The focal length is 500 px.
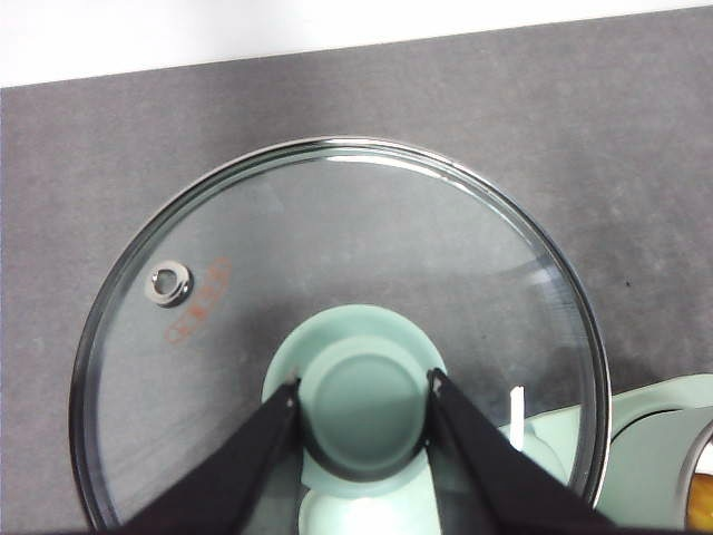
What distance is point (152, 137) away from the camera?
1.463ft

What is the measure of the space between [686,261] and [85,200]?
53.7 cm

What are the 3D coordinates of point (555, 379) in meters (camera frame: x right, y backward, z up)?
(0.154, -0.410, -0.090)

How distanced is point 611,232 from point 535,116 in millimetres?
137

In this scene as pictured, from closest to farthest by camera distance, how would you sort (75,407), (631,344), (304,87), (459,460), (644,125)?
(459,460), (75,407), (631,344), (304,87), (644,125)

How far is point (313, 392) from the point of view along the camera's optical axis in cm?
10.5

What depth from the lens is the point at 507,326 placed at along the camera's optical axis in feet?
1.376

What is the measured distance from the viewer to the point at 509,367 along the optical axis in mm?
414

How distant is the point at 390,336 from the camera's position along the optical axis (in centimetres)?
11.9

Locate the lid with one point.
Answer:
(335,246)

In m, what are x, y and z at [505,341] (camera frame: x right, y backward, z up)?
(0.116, -0.418, -0.061)

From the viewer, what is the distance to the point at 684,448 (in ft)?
0.927

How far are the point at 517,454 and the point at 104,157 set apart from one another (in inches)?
17.60

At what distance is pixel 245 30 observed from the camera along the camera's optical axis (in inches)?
17.87

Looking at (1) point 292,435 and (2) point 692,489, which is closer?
(1) point 292,435

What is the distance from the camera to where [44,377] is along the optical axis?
37.3cm

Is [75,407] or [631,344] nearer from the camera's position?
[75,407]

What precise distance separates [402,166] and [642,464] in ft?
0.873
